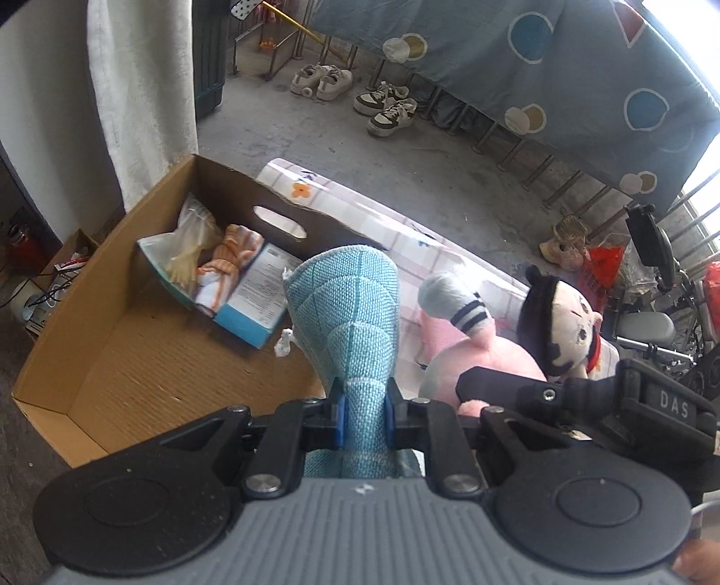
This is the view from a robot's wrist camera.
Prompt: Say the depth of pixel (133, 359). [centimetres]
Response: Maybe 35.5 cm.

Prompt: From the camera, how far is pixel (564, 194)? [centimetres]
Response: Estimated at 132.6 cm.

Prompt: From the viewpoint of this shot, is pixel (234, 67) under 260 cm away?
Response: yes

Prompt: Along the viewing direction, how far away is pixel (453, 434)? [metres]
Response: Around 0.079 m.

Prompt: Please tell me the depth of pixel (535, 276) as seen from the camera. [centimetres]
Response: Roughly 47.7 cm from the viewpoint.

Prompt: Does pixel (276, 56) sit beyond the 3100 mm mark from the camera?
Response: no

